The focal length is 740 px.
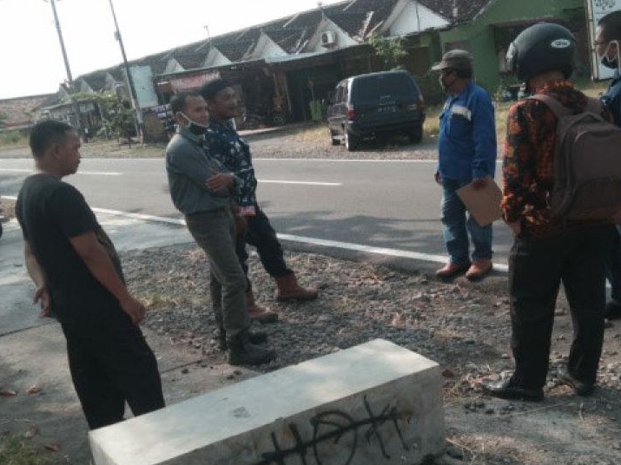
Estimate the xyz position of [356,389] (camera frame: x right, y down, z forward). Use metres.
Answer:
(0.19, 0.66, 3.09)

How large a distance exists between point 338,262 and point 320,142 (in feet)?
50.6

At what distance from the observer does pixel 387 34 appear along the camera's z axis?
112 ft

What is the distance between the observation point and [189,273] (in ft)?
26.6

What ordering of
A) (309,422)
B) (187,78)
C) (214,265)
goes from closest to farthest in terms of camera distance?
1. (309,422)
2. (214,265)
3. (187,78)

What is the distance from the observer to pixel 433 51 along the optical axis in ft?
104

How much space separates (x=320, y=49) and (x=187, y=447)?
119 ft

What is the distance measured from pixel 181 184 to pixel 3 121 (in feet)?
209

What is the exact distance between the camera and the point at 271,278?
728cm

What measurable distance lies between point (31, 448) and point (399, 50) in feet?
90.5

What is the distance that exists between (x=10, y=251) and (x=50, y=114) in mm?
42006

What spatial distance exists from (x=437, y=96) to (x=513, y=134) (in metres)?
27.3

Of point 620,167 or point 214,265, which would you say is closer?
point 620,167

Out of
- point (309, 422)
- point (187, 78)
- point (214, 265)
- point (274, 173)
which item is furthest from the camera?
point (187, 78)

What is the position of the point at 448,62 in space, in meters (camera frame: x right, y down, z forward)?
(1.07, -1.32, 5.73)

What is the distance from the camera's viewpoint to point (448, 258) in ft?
22.5

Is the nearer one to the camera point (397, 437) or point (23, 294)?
point (397, 437)

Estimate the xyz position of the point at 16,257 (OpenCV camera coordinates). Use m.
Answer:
(-4.22, 0.36, 10.78)

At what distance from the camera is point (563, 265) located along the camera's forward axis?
3.66m

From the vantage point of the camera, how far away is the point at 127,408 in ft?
15.8

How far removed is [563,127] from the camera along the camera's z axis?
11.2ft

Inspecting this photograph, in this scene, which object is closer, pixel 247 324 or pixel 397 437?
pixel 397 437

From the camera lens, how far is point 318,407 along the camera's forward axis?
9.82 feet
